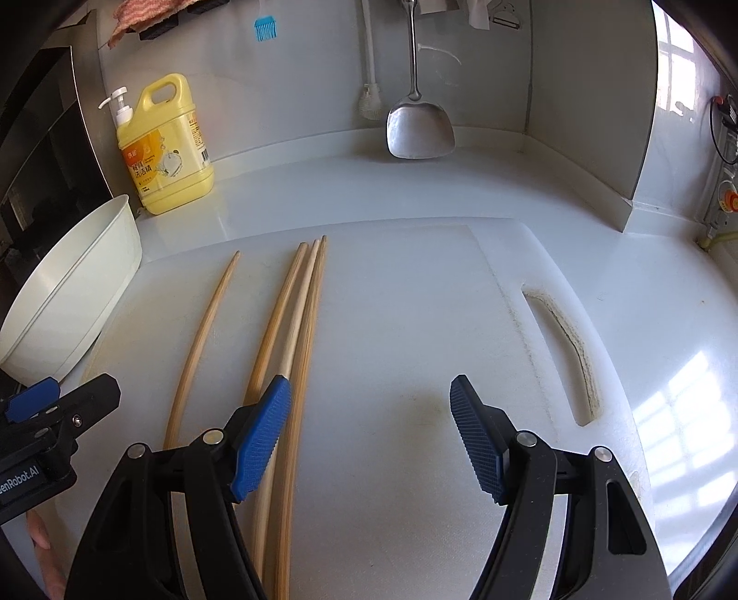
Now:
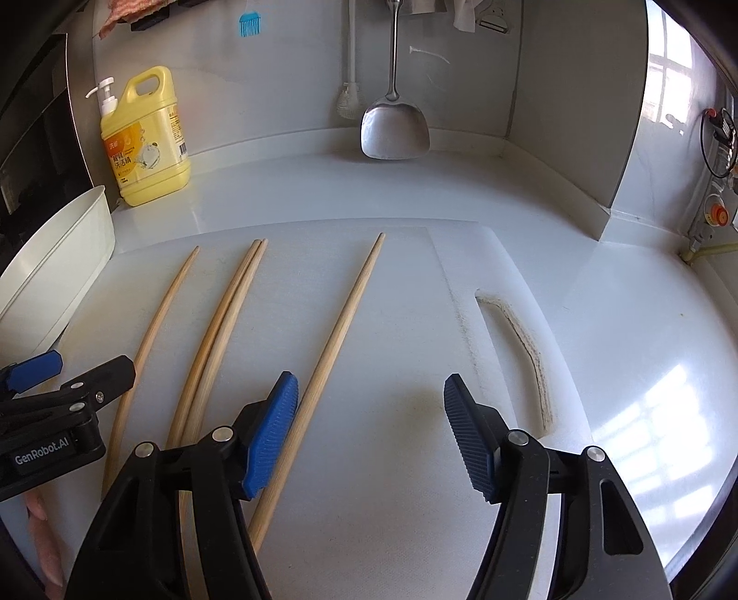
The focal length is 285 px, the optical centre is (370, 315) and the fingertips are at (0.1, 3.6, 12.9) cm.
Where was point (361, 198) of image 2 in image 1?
[396, 198]
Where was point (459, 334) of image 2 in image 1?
[512, 328]
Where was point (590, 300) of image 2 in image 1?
[620, 291]
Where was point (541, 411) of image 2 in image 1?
[587, 397]
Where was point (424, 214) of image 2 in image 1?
[460, 212]
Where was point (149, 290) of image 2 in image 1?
[189, 296]
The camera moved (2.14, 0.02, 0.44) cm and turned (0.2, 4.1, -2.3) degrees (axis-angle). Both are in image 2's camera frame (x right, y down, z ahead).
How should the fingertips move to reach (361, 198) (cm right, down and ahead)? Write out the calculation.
Match in image 1: (396, 198)
Lens distortion: too large to triangulate
Depth by eye ≈ 27.3 cm
Right of the camera ≈ -1.0 cm
Down from the camera ≈ -11.9 cm
From the fingertips = (right, down, depth) - fingertips = (-1.0, -11.9, 27.3) - (0.1, 3.6, 12.9) = (-1.1, -15.5, 14.4) cm
Would closing now pinch that exact spot? no
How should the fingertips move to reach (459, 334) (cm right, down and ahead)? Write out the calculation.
Match in image 1: (512, 328)
Lens distortion: too large to triangulate
Depth by eye ≈ 14.9 cm
Right of the camera ≈ 4.8 cm
Down from the camera ≈ 1.1 cm
From the fingertips = (right, down, depth) - fingertips = (4.8, 1.1, 14.9) - (0.1, 3.6, 12.9) = (4.7, -2.5, 2.0) cm
Would closing now pinch that exact spot? no
